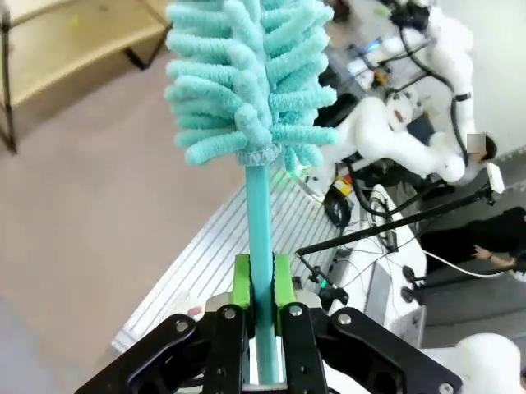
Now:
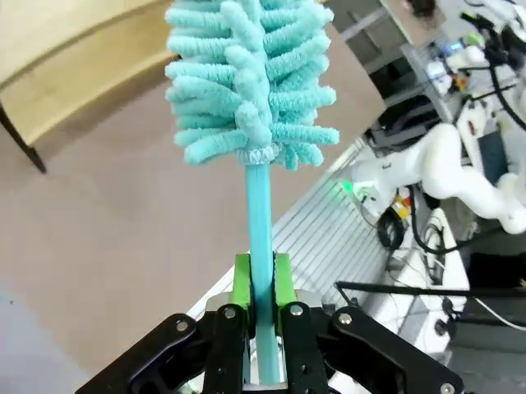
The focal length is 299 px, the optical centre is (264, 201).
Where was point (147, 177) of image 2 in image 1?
[110, 156]
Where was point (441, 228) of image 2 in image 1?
[384, 201]
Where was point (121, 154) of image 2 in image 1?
[85, 136]
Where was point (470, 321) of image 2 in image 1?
[434, 285]
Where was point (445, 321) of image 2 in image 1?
[411, 288]
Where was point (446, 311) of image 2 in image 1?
[409, 278]
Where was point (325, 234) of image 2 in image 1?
[277, 214]
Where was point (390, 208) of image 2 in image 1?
[333, 186]
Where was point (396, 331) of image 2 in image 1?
[365, 298]
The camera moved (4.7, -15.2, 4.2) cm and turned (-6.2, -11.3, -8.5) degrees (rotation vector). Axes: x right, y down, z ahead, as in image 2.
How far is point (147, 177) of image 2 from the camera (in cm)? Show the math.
In image 1: (110, 156)
Lens distortion: too large to triangulate
Depth by eye ~ 57.2 cm
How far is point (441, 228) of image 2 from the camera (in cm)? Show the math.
In image 1: (384, 201)
Lens distortion: too large to triangulate
Depth by eye ~ 115.8 cm
